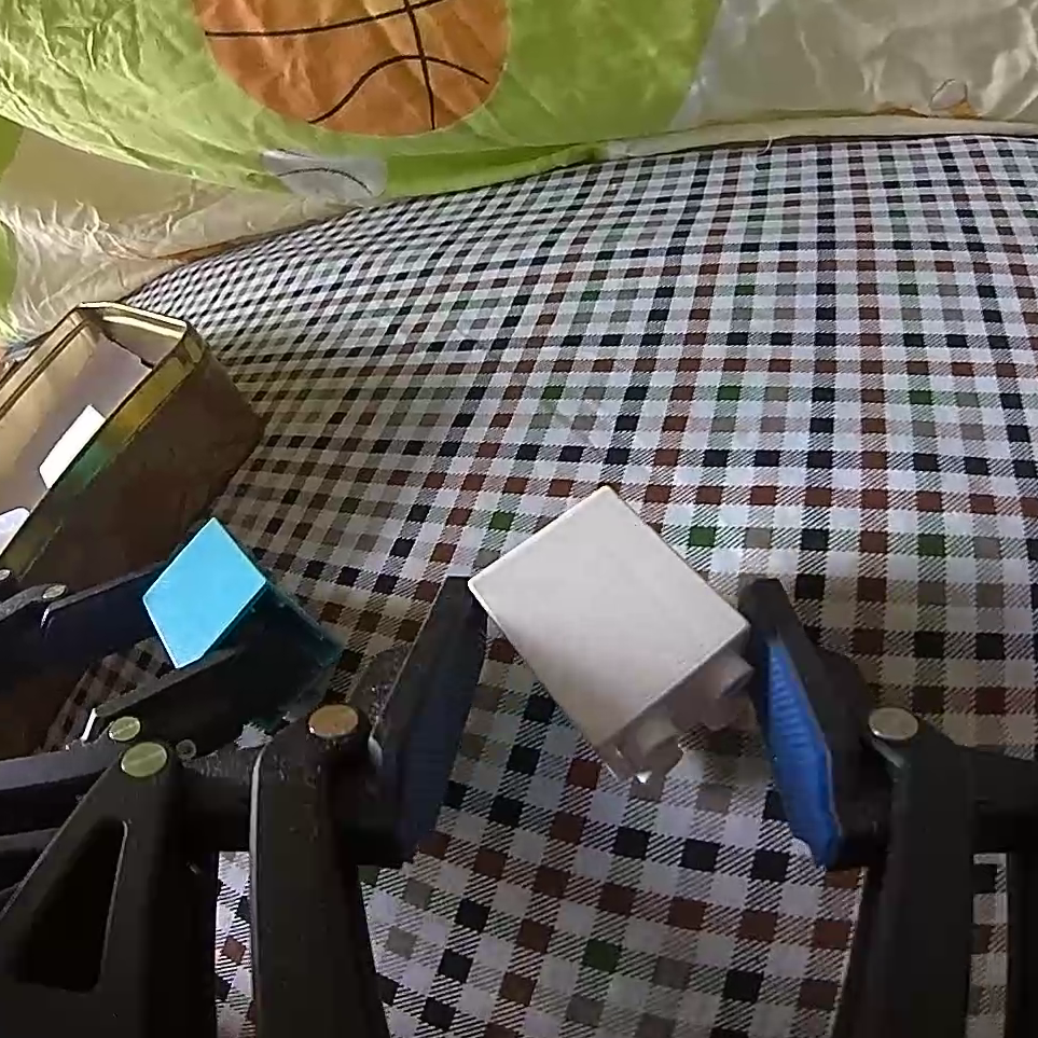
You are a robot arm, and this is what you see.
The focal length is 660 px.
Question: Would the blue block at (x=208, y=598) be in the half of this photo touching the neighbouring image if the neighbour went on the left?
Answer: Yes

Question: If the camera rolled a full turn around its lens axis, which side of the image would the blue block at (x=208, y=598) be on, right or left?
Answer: Left

